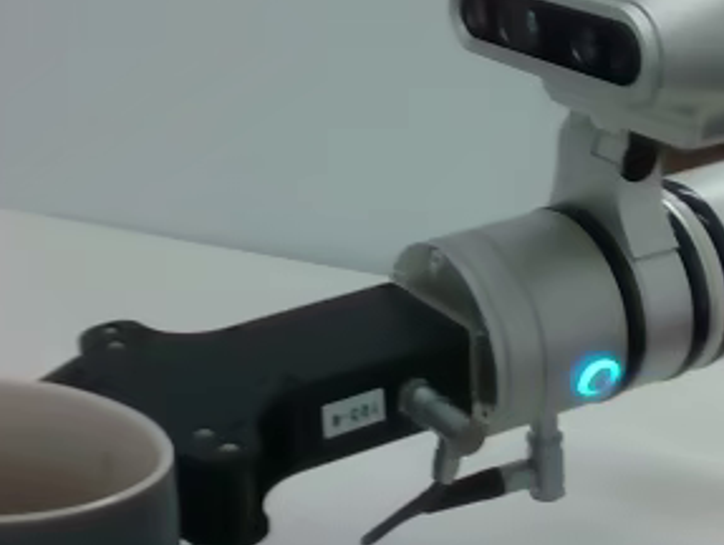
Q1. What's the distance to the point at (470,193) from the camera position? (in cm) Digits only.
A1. 84.1

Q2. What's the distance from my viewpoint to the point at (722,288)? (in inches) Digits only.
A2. 16.0

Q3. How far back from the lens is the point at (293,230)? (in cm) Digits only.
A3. 86.8

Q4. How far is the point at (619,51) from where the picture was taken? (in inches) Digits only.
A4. 14.0

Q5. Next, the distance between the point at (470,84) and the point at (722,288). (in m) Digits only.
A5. 0.435

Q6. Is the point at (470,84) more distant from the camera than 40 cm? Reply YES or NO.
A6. YES

